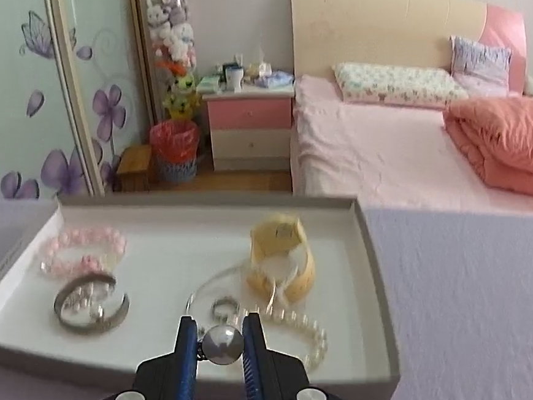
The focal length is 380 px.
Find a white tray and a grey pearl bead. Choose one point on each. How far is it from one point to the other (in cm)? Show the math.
White tray: pixel (181, 236), depth ≈ 37.4 cm
Grey pearl bead: pixel (222, 344), depth ≈ 11.9 cm
Difference across the image ≈ 5.0 cm
Depth difference = 37.4 − 11.9 = 25.5 cm
Total distance = √(difference across the image² + depth difference²) = √(5.0² + 25.5²) = 26.0 cm
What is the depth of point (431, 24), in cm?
163.9
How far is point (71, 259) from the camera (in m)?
0.36
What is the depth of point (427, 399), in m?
0.21
